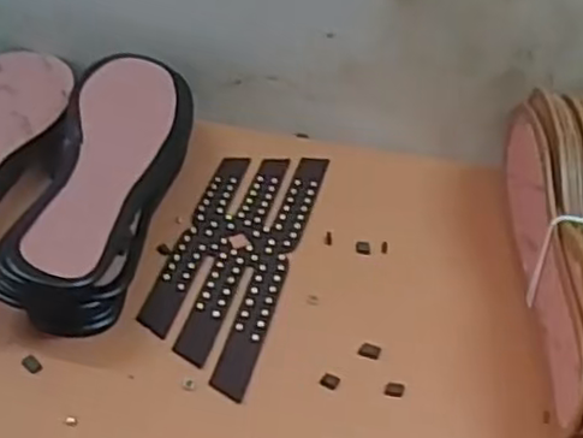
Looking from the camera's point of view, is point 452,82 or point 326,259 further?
point 452,82

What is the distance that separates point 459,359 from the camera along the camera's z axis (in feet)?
1.49

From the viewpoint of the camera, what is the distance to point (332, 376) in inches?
16.76

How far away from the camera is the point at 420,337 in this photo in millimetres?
461

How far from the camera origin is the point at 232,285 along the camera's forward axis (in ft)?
1.52

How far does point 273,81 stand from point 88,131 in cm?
15.4

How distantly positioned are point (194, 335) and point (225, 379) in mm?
33

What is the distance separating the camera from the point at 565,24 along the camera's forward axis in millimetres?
551

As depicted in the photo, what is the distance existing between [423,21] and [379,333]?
22.0 cm

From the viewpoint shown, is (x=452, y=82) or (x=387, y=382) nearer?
(x=387, y=382)

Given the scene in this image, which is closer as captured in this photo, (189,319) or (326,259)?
(189,319)

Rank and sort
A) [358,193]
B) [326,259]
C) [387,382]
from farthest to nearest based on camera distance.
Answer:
[358,193], [326,259], [387,382]

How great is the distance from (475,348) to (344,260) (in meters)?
0.09

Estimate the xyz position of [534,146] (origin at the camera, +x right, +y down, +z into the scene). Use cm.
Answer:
(15.1, -4.5, 51.5)

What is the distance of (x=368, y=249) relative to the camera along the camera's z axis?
51.1 centimetres

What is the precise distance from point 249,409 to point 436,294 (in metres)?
0.15

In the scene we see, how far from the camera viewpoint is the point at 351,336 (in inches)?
17.77

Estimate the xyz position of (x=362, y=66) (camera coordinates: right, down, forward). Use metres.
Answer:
(0.049, -0.106, 0.569)

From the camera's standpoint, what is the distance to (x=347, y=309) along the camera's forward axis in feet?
1.53

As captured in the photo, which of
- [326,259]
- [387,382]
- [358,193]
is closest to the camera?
[387,382]

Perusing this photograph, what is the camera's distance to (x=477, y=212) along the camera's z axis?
21.77 inches

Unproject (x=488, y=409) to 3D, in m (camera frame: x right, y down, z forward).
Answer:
(0.103, 0.099, 0.430)

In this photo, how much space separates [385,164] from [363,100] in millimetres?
48
